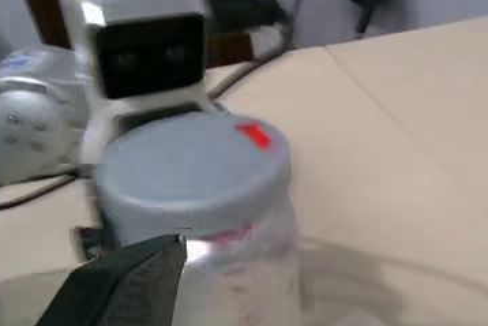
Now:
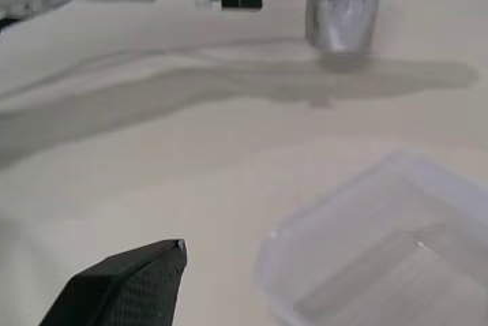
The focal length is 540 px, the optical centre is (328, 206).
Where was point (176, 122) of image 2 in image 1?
hidden
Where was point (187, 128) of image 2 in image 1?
hidden
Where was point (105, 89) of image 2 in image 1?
hidden
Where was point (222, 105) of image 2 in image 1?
hidden
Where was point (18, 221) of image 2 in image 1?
out of view
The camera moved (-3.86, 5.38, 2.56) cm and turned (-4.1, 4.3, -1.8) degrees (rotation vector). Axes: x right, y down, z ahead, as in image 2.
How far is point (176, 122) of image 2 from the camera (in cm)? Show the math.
Same point in image 1: hidden, so can't triangulate
Depth ≈ 39.0 cm
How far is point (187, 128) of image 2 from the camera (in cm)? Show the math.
Same point in image 1: hidden, so can't triangulate
Depth ≈ 38.3 cm
